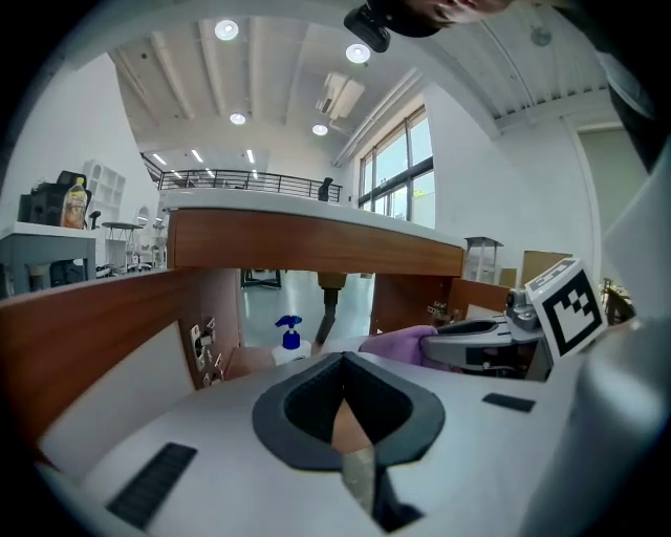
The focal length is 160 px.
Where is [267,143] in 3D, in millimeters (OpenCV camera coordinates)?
(-2891, -5356, 5112)

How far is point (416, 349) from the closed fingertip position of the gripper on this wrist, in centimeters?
11.7

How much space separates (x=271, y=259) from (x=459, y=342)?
229 millimetres

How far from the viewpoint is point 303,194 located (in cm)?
591.1

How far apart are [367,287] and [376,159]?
4532 mm

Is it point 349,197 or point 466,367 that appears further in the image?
point 349,197

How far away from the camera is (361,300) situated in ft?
5.695

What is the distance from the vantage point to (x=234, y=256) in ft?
0.547

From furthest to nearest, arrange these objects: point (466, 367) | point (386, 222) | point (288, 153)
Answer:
point (288, 153)
point (386, 222)
point (466, 367)

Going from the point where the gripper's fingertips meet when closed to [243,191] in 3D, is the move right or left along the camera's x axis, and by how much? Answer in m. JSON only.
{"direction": "left", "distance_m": 0.122}

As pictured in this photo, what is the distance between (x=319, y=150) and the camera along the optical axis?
5.712 m

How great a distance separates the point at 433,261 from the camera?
29.5cm

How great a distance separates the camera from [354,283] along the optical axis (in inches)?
107.15

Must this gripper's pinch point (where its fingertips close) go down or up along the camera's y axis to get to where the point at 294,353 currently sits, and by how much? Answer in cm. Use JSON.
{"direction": "down", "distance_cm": 8.1}

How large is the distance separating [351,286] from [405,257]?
2.220m

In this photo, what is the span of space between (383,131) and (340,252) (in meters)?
5.646

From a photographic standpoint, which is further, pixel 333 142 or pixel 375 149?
pixel 333 142

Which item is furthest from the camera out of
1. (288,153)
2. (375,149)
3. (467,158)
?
(288,153)

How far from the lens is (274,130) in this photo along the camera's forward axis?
4964 millimetres

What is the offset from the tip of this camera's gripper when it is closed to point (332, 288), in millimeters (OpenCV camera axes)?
(-22, -13, 297)

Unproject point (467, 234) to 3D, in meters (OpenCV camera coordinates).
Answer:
(1.913, -0.584, 1.951)

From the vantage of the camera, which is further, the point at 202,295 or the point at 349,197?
the point at 349,197

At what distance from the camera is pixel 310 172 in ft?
19.180

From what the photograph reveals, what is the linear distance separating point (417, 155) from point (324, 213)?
432.9 centimetres

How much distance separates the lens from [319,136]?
536.3 cm

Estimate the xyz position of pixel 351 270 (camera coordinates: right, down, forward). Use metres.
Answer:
(0.019, -0.005, 0.227)

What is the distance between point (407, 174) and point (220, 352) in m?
4.322
